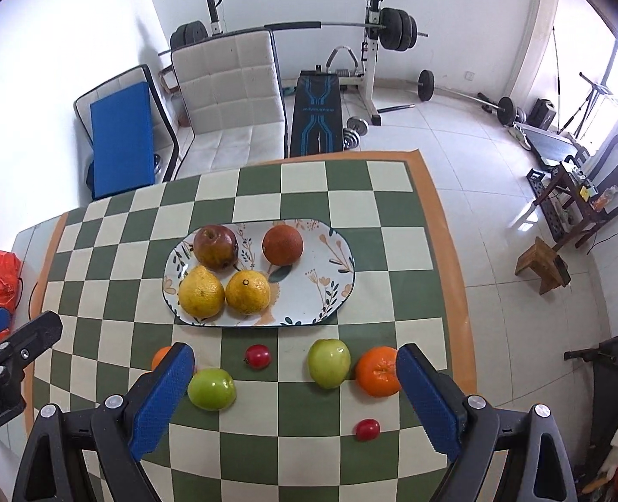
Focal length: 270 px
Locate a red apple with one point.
column 215, row 247

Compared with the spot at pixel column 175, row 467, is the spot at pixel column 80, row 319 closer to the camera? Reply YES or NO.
NO

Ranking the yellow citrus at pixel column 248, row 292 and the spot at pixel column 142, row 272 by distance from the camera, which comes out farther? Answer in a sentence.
Checking the yellow citrus at pixel column 248, row 292 against the spot at pixel column 142, row 272, the farther from the camera turns out to be the spot at pixel column 142, row 272.

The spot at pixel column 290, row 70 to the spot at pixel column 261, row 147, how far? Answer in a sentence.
The Euclidean distance from the spot at pixel column 290, row 70 to the spot at pixel column 261, row 147 measures 131.7 cm.

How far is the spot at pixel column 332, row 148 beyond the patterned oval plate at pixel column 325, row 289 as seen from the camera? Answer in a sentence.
Depth-wise, the spot at pixel column 332, row 148 exceeds the patterned oval plate at pixel column 325, row 289 by 100.4 cm.

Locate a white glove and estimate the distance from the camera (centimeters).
I can't tell, because I don't see any white glove.

